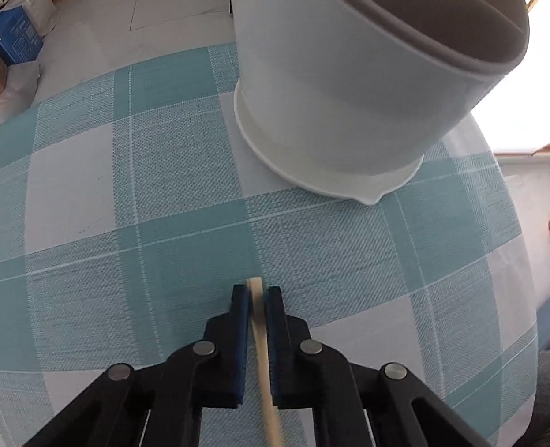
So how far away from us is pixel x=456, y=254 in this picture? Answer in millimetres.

About 143 millimeters.

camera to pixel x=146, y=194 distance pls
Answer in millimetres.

About 133 millimeters.

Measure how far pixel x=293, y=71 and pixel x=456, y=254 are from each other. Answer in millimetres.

About 144 millimeters.

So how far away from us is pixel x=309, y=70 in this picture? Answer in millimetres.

About 69 millimeters.

